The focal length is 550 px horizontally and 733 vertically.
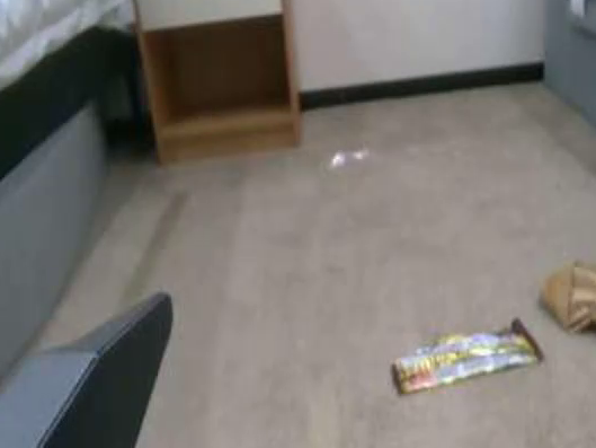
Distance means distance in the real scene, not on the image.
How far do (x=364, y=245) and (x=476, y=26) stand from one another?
3.267 ft

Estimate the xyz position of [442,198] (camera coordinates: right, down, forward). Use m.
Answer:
(0.317, -0.042, 1.192)

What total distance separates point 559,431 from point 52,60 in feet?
3.439

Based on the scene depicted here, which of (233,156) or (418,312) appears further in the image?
(233,156)

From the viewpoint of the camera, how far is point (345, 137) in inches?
63.12

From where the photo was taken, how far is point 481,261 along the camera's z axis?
0.956 metres

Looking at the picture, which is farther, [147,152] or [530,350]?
[147,152]

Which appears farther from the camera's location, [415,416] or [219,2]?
[219,2]

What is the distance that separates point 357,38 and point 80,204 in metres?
0.970

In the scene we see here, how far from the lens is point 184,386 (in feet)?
2.596

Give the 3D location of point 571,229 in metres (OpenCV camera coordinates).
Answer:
(0.518, 0.006, 1.001)

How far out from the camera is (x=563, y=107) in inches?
61.77

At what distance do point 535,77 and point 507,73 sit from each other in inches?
3.86

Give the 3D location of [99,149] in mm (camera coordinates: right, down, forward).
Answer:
(-488, -135, 1447)

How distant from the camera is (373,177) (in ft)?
4.395

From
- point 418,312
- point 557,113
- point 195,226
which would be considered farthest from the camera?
point 557,113

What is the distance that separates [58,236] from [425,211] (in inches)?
28.12

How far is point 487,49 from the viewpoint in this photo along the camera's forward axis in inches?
71.23

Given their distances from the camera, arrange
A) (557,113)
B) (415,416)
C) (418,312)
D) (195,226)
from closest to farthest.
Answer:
(415,416)
(418,312)
(195,226)
(557,113)

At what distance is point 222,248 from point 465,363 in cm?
56.4

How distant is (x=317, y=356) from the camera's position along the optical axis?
0.805 metres

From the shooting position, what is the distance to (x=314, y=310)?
0.903m

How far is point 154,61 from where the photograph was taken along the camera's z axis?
5.141 ft
